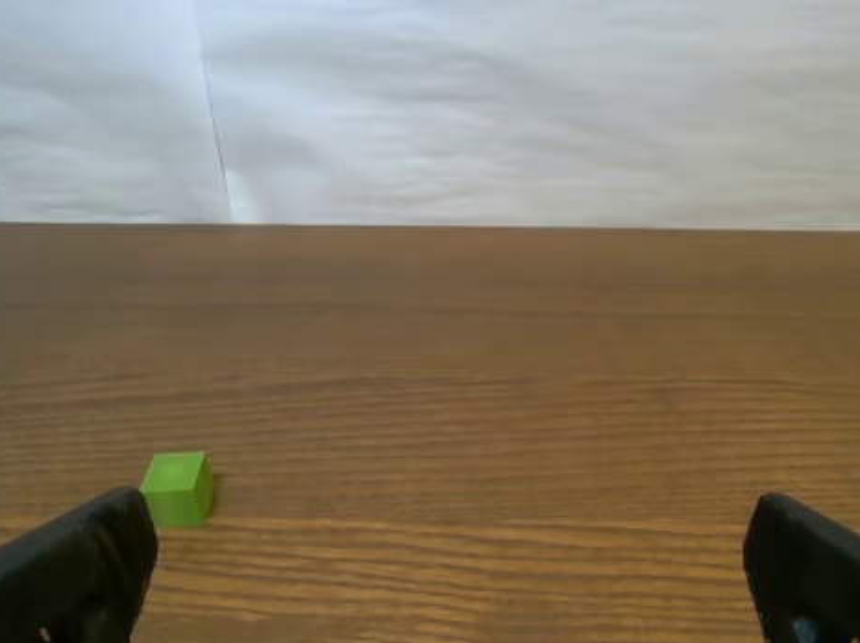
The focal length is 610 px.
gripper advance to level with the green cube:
5.0in
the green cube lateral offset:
Left by 5.6in
